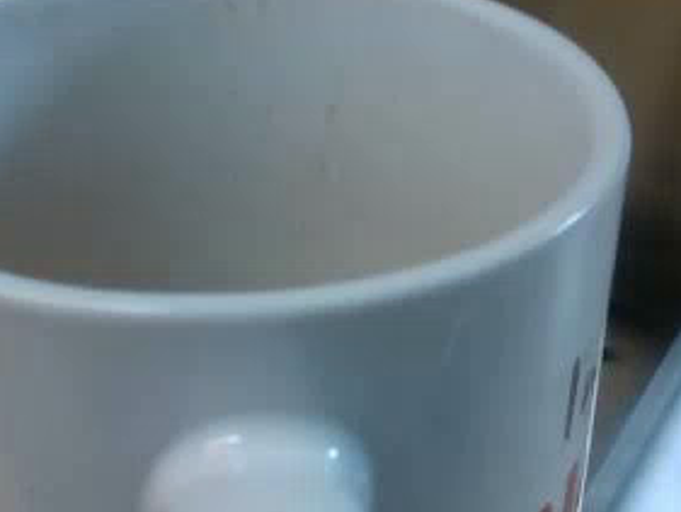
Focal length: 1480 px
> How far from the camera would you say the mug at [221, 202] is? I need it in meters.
Roughly 0.191 meters
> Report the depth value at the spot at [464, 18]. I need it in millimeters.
Roughly 174 millimeters
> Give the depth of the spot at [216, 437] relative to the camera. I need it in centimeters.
Roughly 12.0 centimeters
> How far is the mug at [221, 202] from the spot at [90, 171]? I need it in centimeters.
Roughly 1.8 centimeters
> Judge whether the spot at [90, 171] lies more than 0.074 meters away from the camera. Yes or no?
Yes
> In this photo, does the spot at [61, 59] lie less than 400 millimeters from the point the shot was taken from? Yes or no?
Yes
